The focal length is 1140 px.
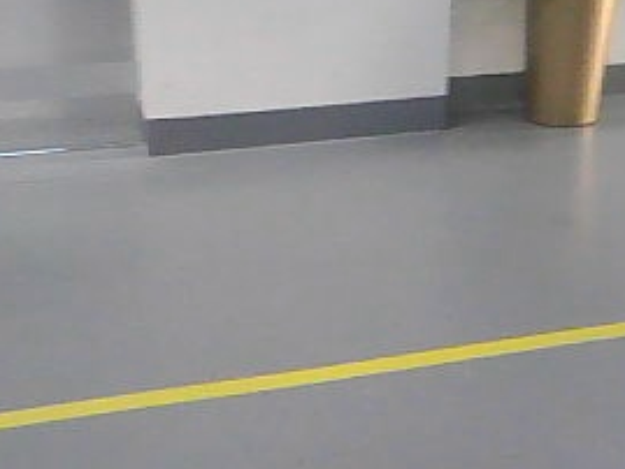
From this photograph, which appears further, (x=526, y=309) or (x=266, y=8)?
(x=266, y=8)

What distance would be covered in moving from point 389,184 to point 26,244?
3.172ft

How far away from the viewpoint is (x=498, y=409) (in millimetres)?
2001

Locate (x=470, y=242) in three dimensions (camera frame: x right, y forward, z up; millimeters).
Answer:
(376, 2716, -19)

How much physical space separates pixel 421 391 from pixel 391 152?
4.531 ft

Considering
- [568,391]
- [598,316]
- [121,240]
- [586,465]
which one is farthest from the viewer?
[121,240]

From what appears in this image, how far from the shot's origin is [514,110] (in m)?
3.717

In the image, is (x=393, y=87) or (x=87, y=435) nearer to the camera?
(x=87, y=435)

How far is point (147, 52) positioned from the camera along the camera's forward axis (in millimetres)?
3231

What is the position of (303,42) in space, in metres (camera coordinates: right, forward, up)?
(-0.025, 3.326, 0.556)

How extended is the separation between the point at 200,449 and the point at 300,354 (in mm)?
369

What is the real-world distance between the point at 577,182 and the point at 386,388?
1.251m

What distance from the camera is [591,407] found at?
2008 mm

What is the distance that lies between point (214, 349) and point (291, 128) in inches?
51.90

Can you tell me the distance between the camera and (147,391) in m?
2.072

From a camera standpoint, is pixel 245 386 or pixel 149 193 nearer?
pixel 245 386

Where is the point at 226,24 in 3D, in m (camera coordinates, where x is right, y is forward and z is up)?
(-0.241, 3.252, 0.595)

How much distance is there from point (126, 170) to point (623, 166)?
1.391m

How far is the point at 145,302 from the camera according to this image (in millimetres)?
2410

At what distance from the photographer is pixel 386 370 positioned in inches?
84.29

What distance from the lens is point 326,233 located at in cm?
276.8

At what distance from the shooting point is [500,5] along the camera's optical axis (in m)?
3.577

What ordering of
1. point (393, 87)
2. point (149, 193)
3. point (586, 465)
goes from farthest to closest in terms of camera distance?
point (393, 87)
point (149, 193)
point (586, 465)
